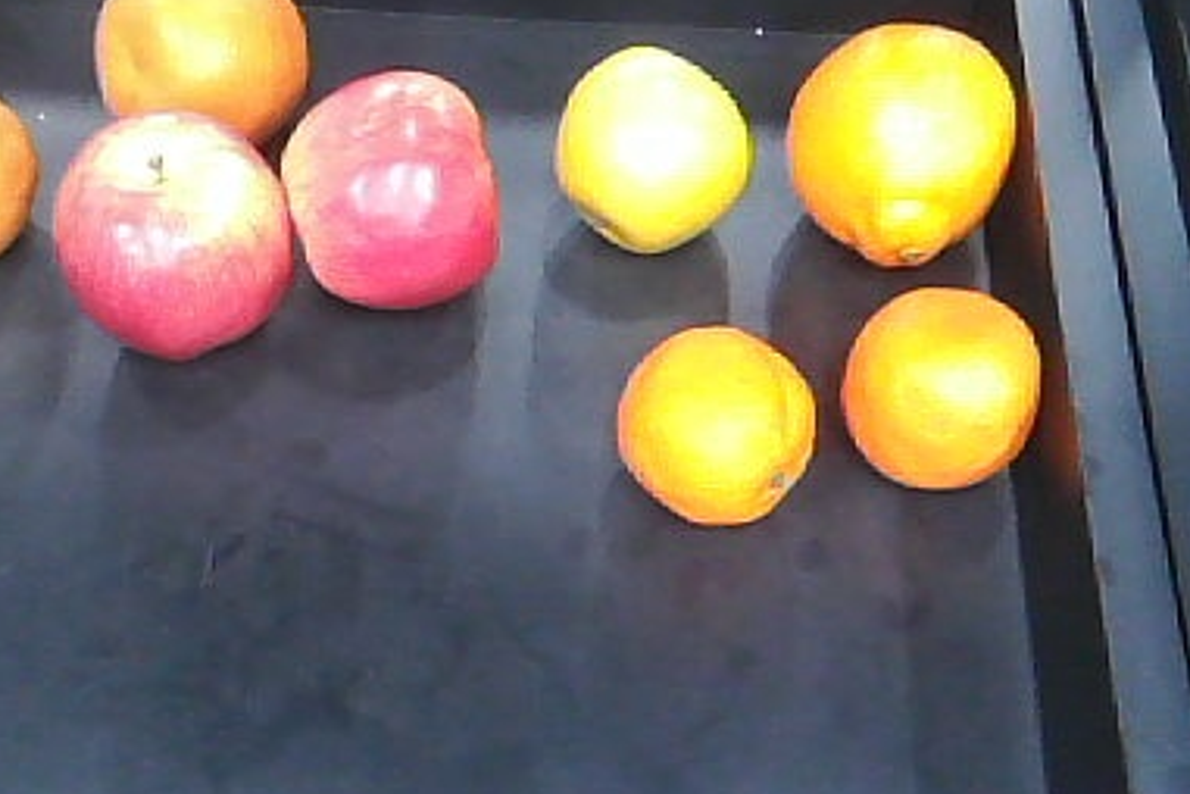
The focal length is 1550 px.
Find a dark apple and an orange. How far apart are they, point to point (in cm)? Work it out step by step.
Dark apple: pixel (388, 176), depth ≈ 60.1 cm
Orange: pixel (938, 395), depth ≈ 56.6 cm
Difference across the image ≈ 22.1 cm
Depth difference = 60.1 - 56.6 = 3.5 cm
Distance = √(difference across the image² + depth difference²) = √(22.1² + 3.5²) = 22.4 cm
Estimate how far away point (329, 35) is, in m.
0.766
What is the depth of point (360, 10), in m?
0.775
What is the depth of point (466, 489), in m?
0.617
